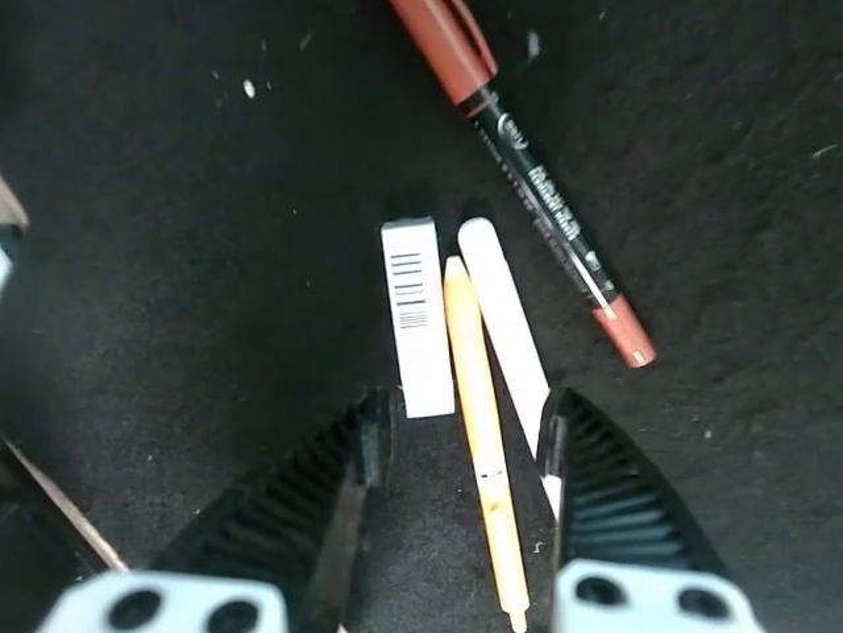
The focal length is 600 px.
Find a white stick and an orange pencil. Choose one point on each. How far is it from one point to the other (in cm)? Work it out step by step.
White stick: pixel (507, 330), depth ≈ 19.4 cm
Orange pencil: pixel (477, 422), depth ≈ 20.2 cm
Offset in the image plane ≈ 3.3 cm
Depth offset = 20.2 - 19.4 = 0.8 cm
Straight-line distance = sqrt(offset in the image plane^2 + depth offset^2) = sqrt(3.3^2 + 0.8^2) = 3.4 cm
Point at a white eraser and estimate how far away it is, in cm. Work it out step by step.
Position in the image: (415, 317)
Edges: (407, 220), (429, 417)
Apparent span = sqrt((429 - 407)^2 + (417 - 220)^2) = 198 px
Physical span ≈ 6.6 cm
Distance = focal length * physical span / apparent span = 600 * 6.6 / 198 = 20.0 cm
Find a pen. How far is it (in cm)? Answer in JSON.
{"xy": [527, 172], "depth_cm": 17.9}
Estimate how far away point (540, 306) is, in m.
0.20
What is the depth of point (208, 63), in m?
0.18
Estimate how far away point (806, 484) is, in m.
0.22
